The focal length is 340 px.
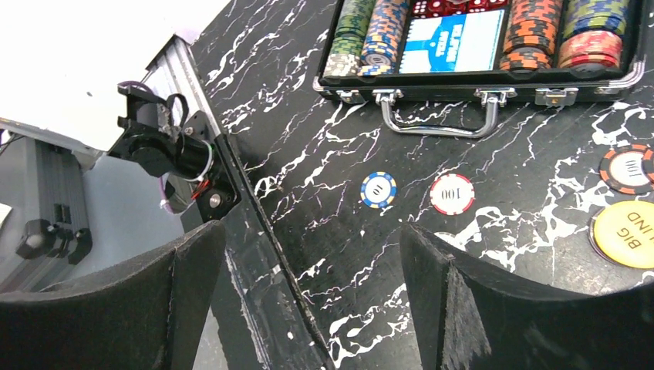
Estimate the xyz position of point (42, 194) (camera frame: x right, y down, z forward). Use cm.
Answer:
(-51.5, 1.1, 59.7)

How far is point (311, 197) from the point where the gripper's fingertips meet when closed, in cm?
25.1

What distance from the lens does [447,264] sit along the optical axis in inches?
3.60

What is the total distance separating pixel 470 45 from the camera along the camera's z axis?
12.57 inches

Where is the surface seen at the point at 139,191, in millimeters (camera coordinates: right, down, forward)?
(-334, 6, 591)

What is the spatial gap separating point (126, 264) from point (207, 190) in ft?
1.359

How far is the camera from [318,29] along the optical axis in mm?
471

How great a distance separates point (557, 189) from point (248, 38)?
0.486m

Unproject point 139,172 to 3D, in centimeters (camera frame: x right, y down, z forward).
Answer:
(-34.5, -3.0, 60.9)

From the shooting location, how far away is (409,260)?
0.130 m

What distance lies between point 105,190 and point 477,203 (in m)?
0.673

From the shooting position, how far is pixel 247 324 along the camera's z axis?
39.6 cm

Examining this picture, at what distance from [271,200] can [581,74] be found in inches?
13.26

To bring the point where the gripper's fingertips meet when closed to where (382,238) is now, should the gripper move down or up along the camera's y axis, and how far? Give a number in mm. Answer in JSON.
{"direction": "down", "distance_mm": 34}

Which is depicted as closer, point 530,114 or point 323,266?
point 530,114

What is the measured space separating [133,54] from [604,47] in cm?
72.6

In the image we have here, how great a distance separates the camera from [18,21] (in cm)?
53.3

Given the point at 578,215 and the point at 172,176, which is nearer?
the point at 578,215

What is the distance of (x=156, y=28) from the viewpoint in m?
0.630

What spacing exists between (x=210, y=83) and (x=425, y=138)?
0.392 metres

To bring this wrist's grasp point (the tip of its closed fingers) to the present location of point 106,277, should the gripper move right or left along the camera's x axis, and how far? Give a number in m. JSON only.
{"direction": "left", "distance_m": 0.048}

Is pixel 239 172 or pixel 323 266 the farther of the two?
pixel 239 172

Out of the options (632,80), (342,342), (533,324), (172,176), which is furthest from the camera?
(172,176)

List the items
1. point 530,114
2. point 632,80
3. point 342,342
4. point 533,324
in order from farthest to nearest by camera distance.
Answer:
point 342,342, point 530,114, point 632,80, point 533,324

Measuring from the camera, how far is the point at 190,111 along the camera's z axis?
0.574 m

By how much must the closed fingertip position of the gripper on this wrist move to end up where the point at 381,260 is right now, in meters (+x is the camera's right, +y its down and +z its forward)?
(0.062, 0.056, 0.188)

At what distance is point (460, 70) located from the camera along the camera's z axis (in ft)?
1.045
